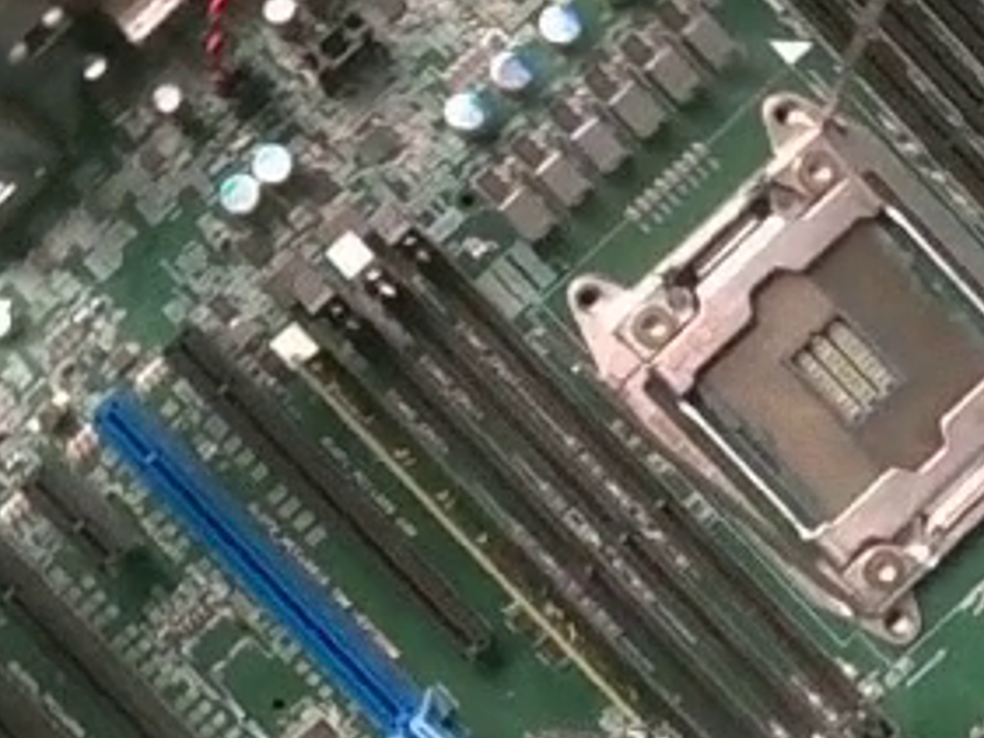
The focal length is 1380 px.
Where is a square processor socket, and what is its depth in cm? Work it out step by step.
Position in the image: (831, 355)
Opposite edges: (714, 488), (974, 238)
Apparent size = √((974 − 714)² + (488 − 238)²) = 361 px
Actual size ≈ 7.6 cm
Distance = focal length × actual size / apparent size = 1380 × 7.6 / 361 = 29.1 cm
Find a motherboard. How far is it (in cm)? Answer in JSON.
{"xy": [667, 295], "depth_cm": 28.5}
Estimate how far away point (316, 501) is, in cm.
28.4
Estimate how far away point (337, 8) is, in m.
0.288
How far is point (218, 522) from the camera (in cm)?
28.1
